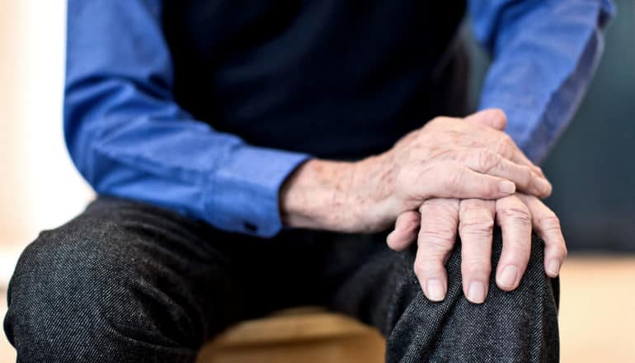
<question>I'm about to grab the shirt cuff. How wide is it? I need it in cm.</question>
<answer>Around 7.5 cm</answer>
<question>Looking at this photo, what's the depth of the shirt cuff? I need it in cm.</question>
<answer>Around 81.7 cm</answer>
